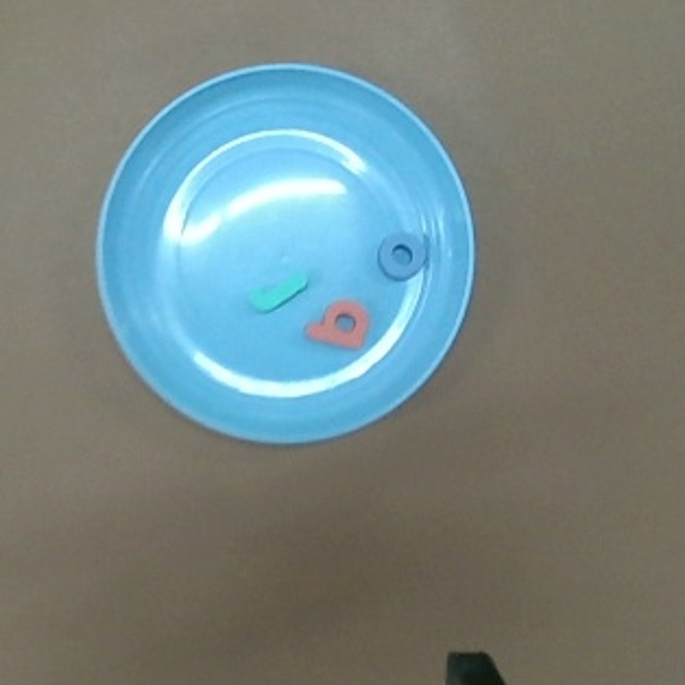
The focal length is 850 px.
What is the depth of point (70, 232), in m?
0.464
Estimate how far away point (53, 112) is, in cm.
46.1
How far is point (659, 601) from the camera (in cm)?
47.6
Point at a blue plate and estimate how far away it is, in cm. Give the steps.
Pixel: (203, 345)
Edges: (97, 255), (474, 255)
Span in pixels = 474 - 97 = 377 px
Real span ≈ 19.8 cm
Depth = focal length * real span / span in pixels = 850 * 19.8 / 377 = 44.6 cm
